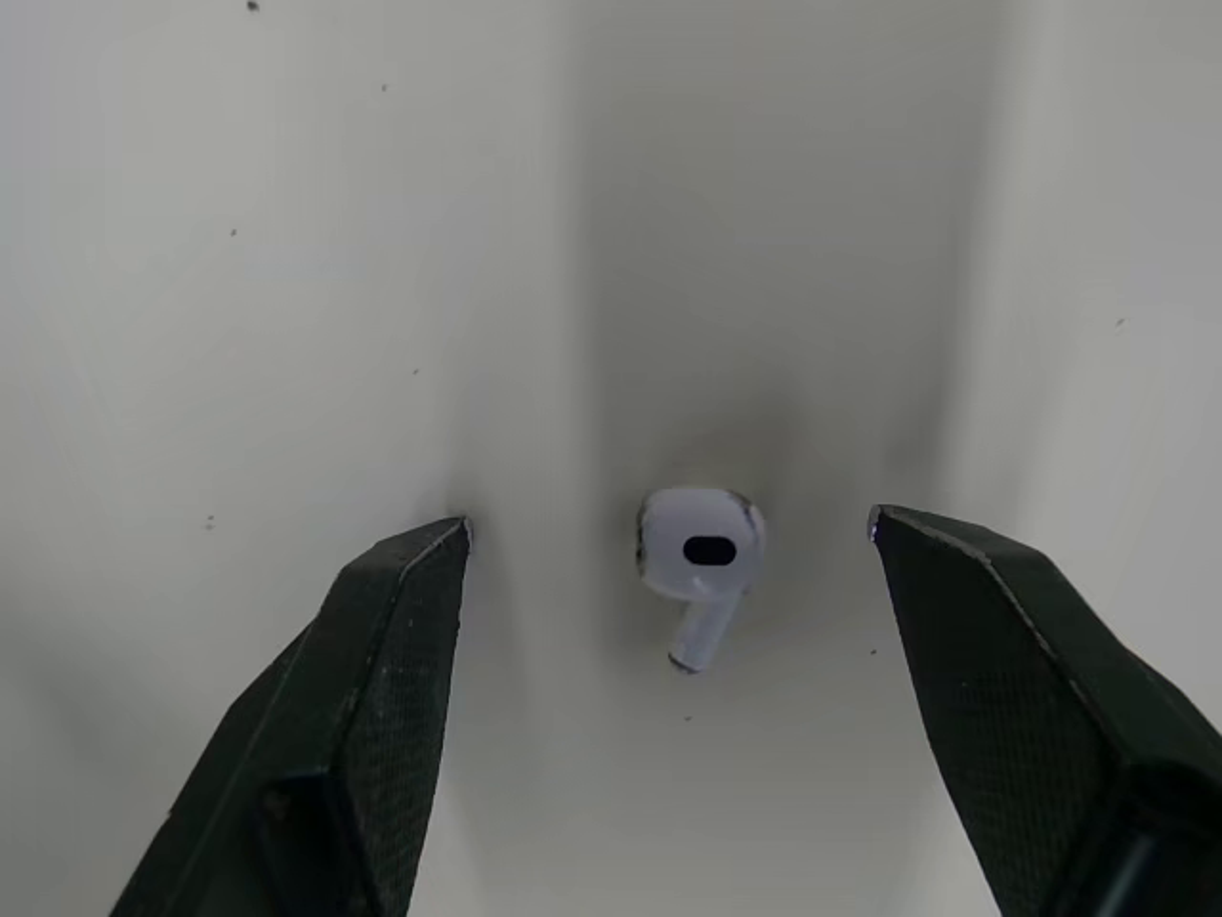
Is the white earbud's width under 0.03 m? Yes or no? Yes.
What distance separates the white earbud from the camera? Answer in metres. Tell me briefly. It's roughly 0.098 m from the lens.
